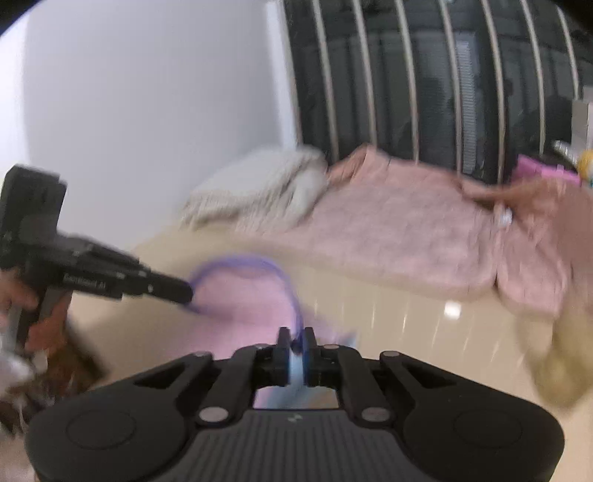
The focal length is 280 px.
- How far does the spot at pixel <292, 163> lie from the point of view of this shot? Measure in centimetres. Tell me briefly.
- The distance between the lens and the spot at pixel <292, 163> is 62.7 cm.
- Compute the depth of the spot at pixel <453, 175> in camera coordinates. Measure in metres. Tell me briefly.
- The z-distance from the camera to the spot at pixel <453, 175> is 0.678 m.
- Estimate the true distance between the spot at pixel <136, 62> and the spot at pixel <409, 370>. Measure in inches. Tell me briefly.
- Between the spot at pixel <136, 62> and the spot at pixel <409, 370>, the distance is 31.7 in.
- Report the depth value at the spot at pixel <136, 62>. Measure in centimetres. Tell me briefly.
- The distance from the camera to the spot at pixel <136, 62> is 46.0 cm.
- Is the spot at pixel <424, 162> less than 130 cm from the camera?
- yes
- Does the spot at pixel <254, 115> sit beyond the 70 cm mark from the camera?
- yes
